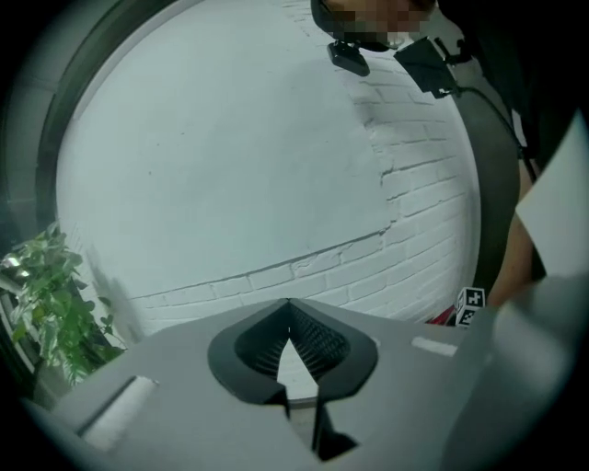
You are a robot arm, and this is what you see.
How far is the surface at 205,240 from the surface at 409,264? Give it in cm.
56.6 cm.
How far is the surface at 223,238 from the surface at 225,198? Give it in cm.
9.6 cm.
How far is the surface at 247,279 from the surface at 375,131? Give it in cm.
48.8 cm.
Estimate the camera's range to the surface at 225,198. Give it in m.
0.293 m.
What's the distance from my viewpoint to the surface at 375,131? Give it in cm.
25.8 cm.
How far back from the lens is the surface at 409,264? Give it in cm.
33.1 cm.
